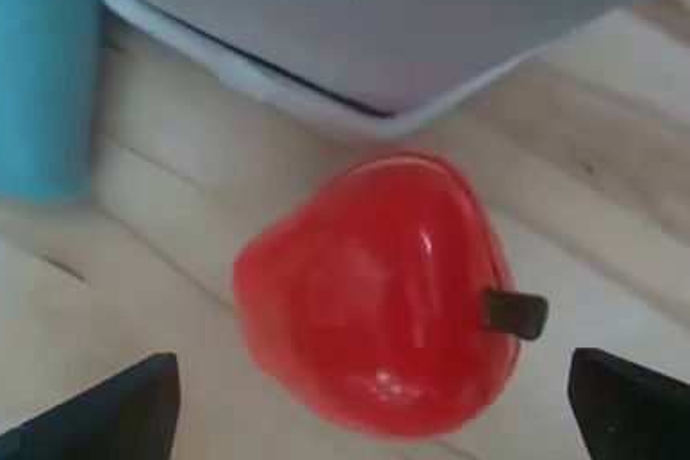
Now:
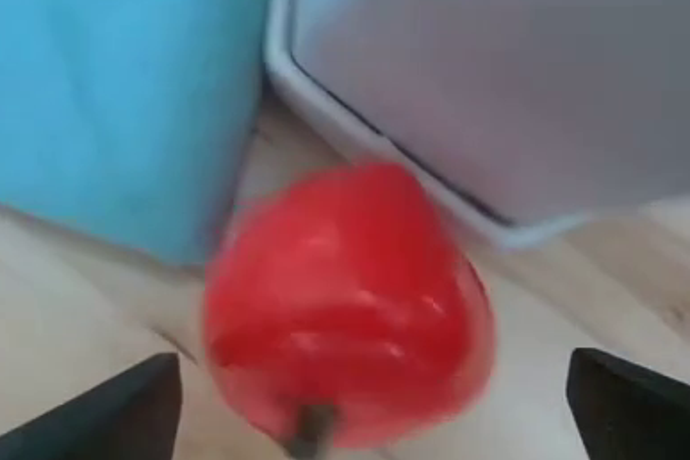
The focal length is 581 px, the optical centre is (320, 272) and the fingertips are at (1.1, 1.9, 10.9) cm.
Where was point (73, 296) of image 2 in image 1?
out of view
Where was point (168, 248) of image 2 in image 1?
[33, 192]
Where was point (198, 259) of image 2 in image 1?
[62, 190]
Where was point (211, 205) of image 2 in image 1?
[68, 146]
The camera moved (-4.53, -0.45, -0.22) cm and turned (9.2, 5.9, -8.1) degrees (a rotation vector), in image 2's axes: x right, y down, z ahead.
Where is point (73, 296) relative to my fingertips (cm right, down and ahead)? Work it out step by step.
Match in image 1: out of view, so can't triangulate
Depth by eye ≈ 14.3 cm
Right of the camera = (x - centre x) × depth / focal length = (73 - 320) × 14.3 / 581 = -6.1 cm
Down from the camera = (y - centre y) × depth / focal length = (296 - 272) × 14.3 / 581 = 0.6 cm
From the fingertips = (right, down, depth) - fingertips = (-6.1, 0.6, 14.3) - (1.1, 1.9, 10.9) = (-7.2, -1.3, 3.4) cm
Would the fingertips close on that exact spot? no
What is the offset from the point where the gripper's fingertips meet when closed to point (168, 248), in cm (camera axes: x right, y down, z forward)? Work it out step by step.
Match in image 1: (33, 192)
Lens distortion: small
Without the rotation = (33, 192) rotated by (-9.2, -5.9, 8.1) degrees = (-32, 238)
Parallax in x = -32 - 168 = -200 px
Pixels from centre = -32 - 320 = -352 px
Depth = (focal length × move right - pixels from centre × move ahead) / parallax = (581 × (-4.53) - (-352) × (-0.22)) / (-200) = (-2631.93 - 77.44) / (-200) = -2709.37 / (-200) = 13.5 cm
Right of the camera = (x - centre x) × depth / focal length = (168 - 320) × 13.5 / 581 = -3.5 cm
Down from the camera = (y - centre y) × depth / focal length = (248 - 272) × 13.5 / 581 = -0.6 cm
From the fingertips = (right, down, depth) - fingertips = (-3.5, -0.6, 13.5) - (1.1, 1.9, 10.9) = (-4.6, -2.5, 2.6) cm
Would the fingertips close on that exact spot? no
